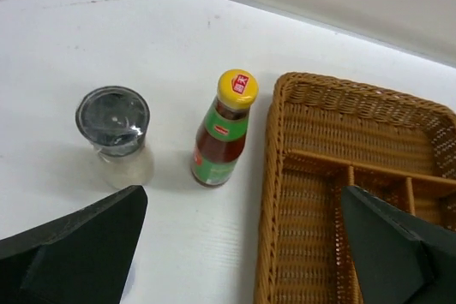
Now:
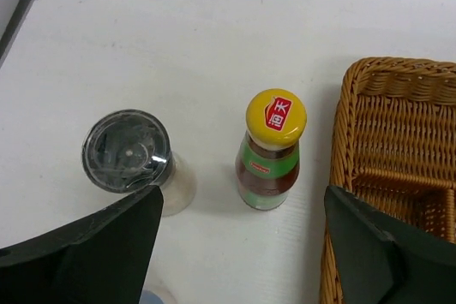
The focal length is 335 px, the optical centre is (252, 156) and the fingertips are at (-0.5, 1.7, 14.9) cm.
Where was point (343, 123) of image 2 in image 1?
[275, 117]
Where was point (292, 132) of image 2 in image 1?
[248, 97]
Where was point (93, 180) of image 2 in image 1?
[86, 136]
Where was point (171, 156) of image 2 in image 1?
[145, 131]
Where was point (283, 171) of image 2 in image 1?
[237, 134]
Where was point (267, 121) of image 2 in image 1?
[233, 88]
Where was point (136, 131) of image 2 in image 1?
[122, 101]
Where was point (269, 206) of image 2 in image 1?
[218, 180]
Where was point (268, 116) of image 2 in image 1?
[234, 84]
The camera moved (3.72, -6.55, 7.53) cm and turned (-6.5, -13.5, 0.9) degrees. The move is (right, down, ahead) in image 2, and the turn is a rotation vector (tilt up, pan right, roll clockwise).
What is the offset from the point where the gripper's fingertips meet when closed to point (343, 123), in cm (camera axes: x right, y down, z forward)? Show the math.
Match in image 1: (275, 117)
Lens distortion: small
With the camera's turn undone = (275, 117) rotated by (6.5, 13.5, -0.9) degrees = (358, 74)
Shift in y = 74 − 123 = -49 px
Pixels from centre = 74 − 156 = -82 px
Depth = (focal length × move down − pixels from centre × move ahead) ÷ shift = (335 × (-6.55) − (-82) × 7.53) ÷ (-49) = (-2194.25 − (-617.46)) ÷ (-49) = -1576.79 ÷ (-49) = 32.2 cm
Right of the camera = (x − centre x) × depth ÷ focal length = (343 − 252) × 32.2 ÷ 335 = 8.7 cm
Down from the camera = (y − centre y) × depth ÷ focal length = (123 − 156) × 32.2 ÷ 335 = -3.2 cm
Offset = (right, down, depth) − fingertips = (8.7, -3.2, 32.2) − (-0.5, 1.7, 14.9) = (9.2, -4.9, 17.3) cm
Is that point where the fingertips would close? no
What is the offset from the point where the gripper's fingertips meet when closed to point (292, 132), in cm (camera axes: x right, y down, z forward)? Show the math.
Match in image 1: (248, 97)
Lens distortion: small
With the camera's turn undone = (248, 97) rotated by (6.5, 13.5, -0.9) degrees = (328, 54)
Shift in y = 54 − 132 = -78 px
Pixels from centre = 54 − 156 = -102 px
Depth = (focal length × move down − pixels from centre × move ahead) ÷ shift = (335 × (-6.55) − (-102) × 7.53) ÷ (-78) = (-2194.25 − (-768.06)) ÷ (-78) = -1426.19 ÷ (-78) = 18.3 cm
Right of the camera = (x − centre x) × depth ÷ focal length = (292 − 252) × 18.3 ÷ 335 = 2.2 cm
Down from the camera = (y − centre y) × depth ÷ focal length = (132 − 156) × 18.3 ÷ 335 = -1.3 cm
Offset = (right, down, depth) − fingertips = (2.2, -1.3, 18.3) − (-0.5, 1.7, 14.9) = (2.7, -3.0, 3.4) cm
Is that point where the fingertips would close? no
